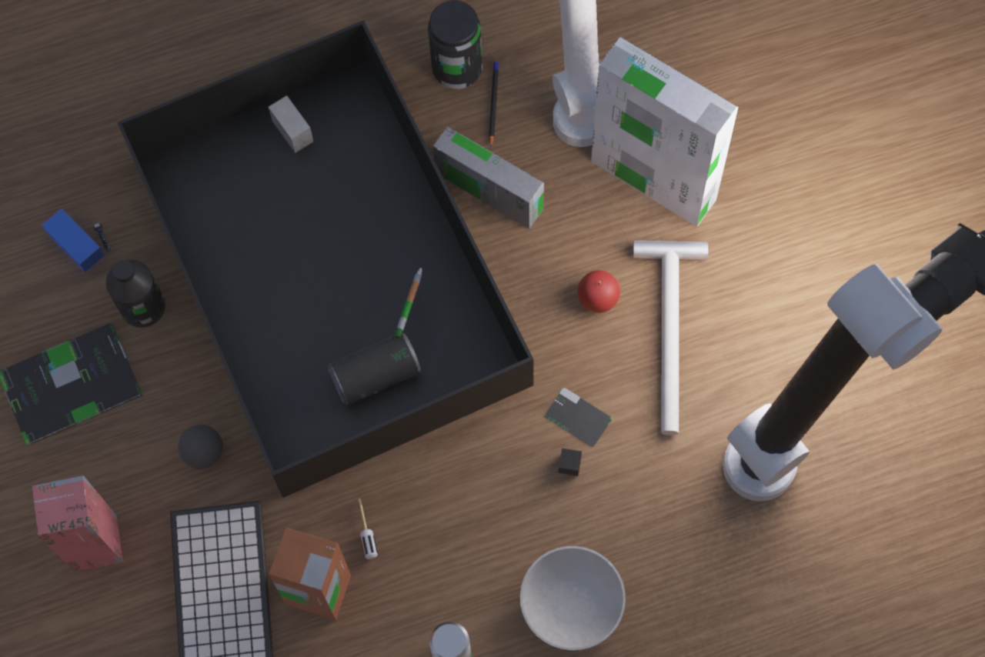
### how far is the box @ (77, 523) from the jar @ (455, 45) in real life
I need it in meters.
around 0.90m

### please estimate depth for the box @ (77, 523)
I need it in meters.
around 2.47m

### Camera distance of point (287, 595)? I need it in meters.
around 2.57m

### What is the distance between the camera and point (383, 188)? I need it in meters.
around 2.86m

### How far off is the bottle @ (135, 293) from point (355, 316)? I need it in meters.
around 0.33m

